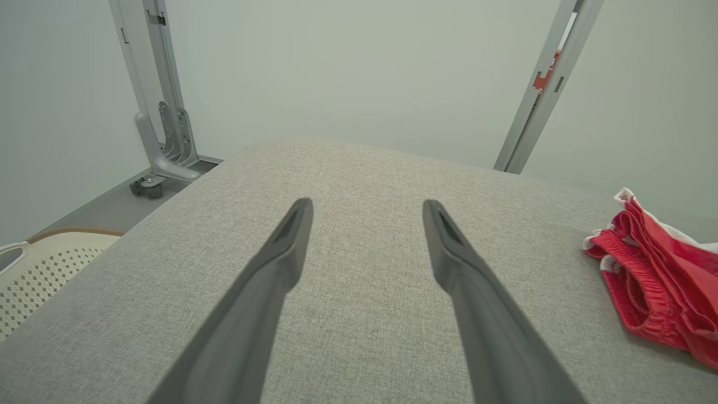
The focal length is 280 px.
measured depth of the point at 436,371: 18.4cm
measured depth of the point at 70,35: 56.5cm
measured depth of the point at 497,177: 43.0cm
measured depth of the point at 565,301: 23.5cm
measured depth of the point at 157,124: 93.0cm
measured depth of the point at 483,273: 7.3cm
